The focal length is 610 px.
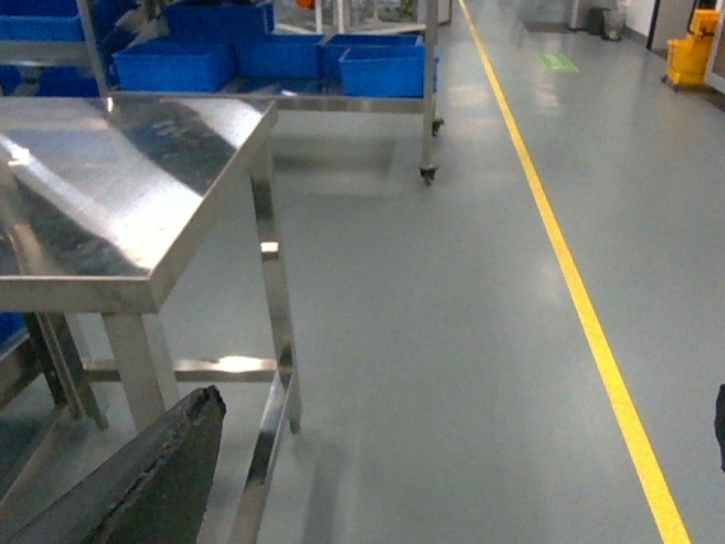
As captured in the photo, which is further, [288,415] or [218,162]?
[288,415]

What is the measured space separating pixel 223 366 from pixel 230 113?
59.2 centimetres

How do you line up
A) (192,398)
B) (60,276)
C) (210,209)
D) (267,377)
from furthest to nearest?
(267,377)
(210,209)
(60,276)
(192,398)

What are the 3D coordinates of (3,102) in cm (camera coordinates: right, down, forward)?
(-61.7, -29.3, 110.8)

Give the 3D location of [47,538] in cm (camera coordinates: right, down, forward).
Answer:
(-3.4, 2.9, 6.9)

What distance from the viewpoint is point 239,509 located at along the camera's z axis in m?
1.062

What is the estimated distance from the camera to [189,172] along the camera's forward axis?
31.51 inches

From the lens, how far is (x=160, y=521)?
8.0cm

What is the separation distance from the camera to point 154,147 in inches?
35.34

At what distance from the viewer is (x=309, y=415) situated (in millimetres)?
1518

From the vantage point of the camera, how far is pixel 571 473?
132.0 centimetres

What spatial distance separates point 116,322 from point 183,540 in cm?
54.4

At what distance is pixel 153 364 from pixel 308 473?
822 millimetres

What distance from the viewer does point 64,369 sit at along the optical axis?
4.535 feet

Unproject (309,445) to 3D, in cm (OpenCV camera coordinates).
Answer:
(-12.0, 40.3, 143.0)

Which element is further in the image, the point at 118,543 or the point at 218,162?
the point at 218,162

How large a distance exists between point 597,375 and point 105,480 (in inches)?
66.36

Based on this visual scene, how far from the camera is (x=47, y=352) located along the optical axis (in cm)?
137.9

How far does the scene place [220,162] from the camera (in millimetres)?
832

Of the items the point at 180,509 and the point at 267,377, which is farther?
the point at 267,377

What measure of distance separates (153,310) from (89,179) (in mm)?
302

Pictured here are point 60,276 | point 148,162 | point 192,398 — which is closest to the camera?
point 192,398

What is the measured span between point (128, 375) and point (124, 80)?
8.121 feet
